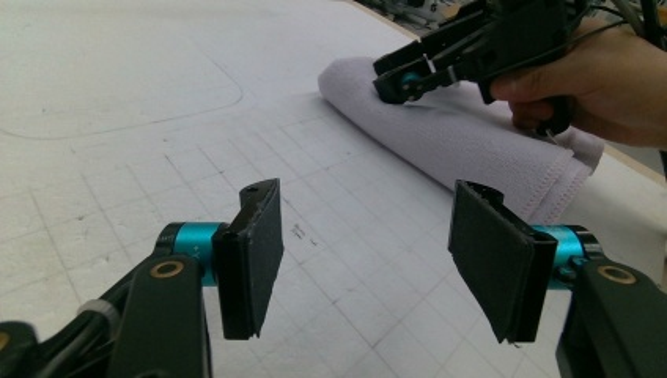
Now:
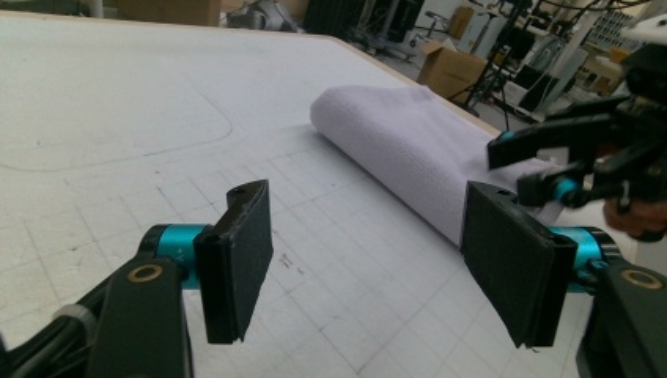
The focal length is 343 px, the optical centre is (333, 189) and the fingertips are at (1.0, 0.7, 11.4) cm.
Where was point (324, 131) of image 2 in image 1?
[334, 103]
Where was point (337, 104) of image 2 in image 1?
[344, 77]
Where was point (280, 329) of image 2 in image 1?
[292, 302]
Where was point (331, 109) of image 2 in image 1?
[338, 82]
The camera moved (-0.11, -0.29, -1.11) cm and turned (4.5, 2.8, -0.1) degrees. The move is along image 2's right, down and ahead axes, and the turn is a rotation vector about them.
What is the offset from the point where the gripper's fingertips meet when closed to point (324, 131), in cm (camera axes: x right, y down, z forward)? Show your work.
Match in image 1: (334, 103)
Lens distortion: small
Without the rotation = (334, 103) rotated by (-4.5, -2.8, 0.1) degrees = (317, 131)
Disparity in x = 317 − 324 = -7 px, too small to triangulate
Estimated depth ≈ 28.2 cm
Right of the camera = (x − centre x) × depth ÷ focal length = (324 − 333) × 28.2 ÷ 343 = -0.7 cm
Down from the camera = (y − centre y) × depth ÷ focal length = (131 − 189) × 28.2 ÷ 343 = -4.8 cm
Offset = (right, down, depth) − fingertips = (-0.7, -4.8, 28.2) − (1.0, 0.7, 11.4) = (-1.7, -5.5, 16.8) cm
Between the fingers? no
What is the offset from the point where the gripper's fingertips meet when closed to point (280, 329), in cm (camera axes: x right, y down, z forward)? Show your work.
Match in image 1: (292, 302)
Lens distortion: small
Without the rotation = (292, 302) rotated by (-4.5, -2.8, 0.1) degrees = (273, 334)
Disparity in x = 273 − 280 = -7 px, too small to triangulate
Estimated depth ≈ 15.1 cm
Right of the camera = (x − centre x) × depth ÷ focal length = (280 − 333) × 15.1 ÷ 343 = -2.3 cm
Down from the camera = (y − centre y) × depth ÷ focal length = (329 − 189) × 15.1 ÷ 343 = 6.2 cm
Offset = (right, down, depth) − fingertips = (-2.3, 6.2, 15.1) − (1.0, 0.7, 11.4) = (-3.3, 5.5, 3.7) cm
Between the fingers? no
